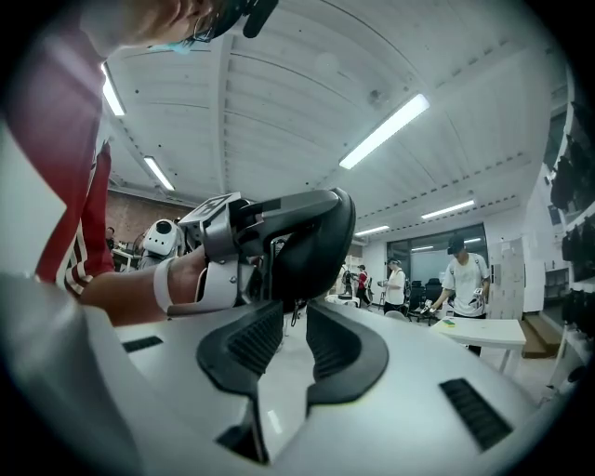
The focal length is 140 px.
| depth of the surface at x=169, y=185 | 298.7 cm. |
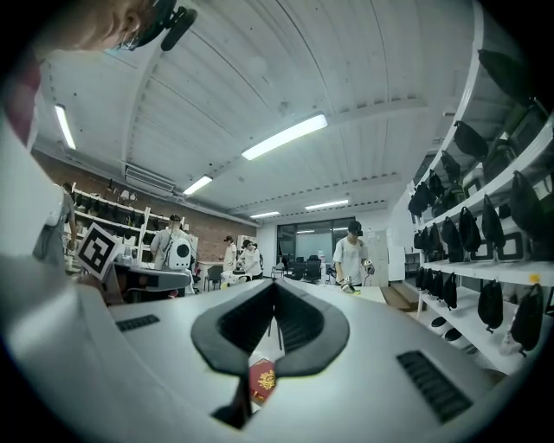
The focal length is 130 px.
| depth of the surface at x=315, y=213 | 506.5 cm. |
